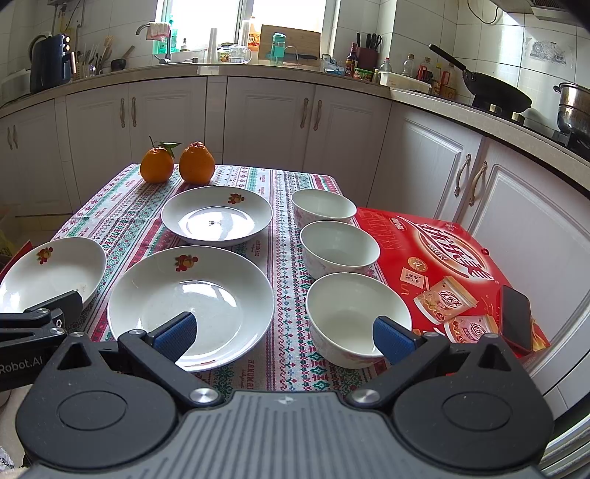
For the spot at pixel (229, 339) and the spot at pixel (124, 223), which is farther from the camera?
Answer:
the spot at pixel (124, 223)
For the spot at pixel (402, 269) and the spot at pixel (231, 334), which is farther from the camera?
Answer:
the spot at pixel (402, 269)
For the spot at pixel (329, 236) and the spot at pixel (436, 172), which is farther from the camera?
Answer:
the spot at pixel (436, 172)
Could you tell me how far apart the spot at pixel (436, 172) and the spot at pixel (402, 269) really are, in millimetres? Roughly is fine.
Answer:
around 598 millimetres
